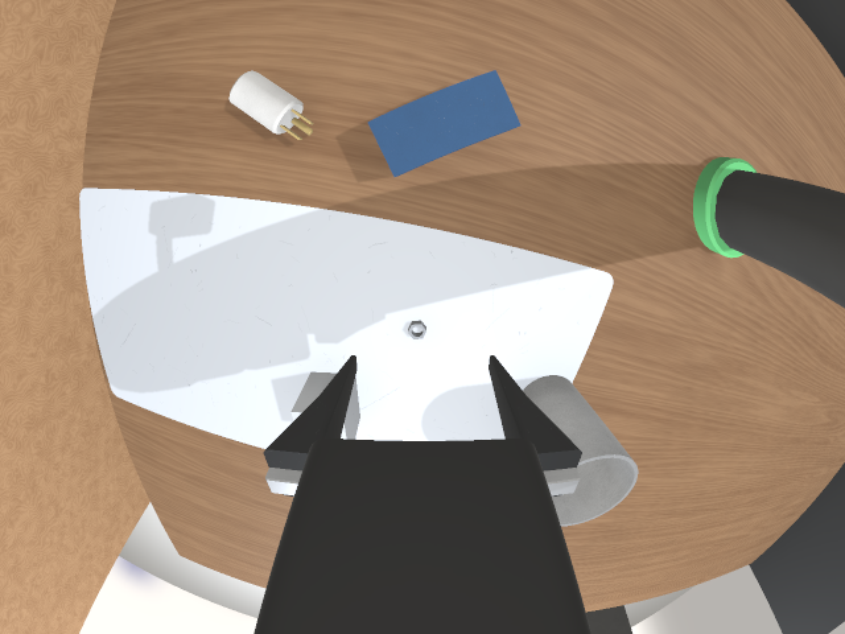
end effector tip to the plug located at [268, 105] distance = 0.186 m
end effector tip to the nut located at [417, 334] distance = 0.098 m
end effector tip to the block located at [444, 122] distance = 0.134 m
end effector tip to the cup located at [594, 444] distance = 0.129 m
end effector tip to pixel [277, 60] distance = 0.233 m
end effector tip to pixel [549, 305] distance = 0.139 m
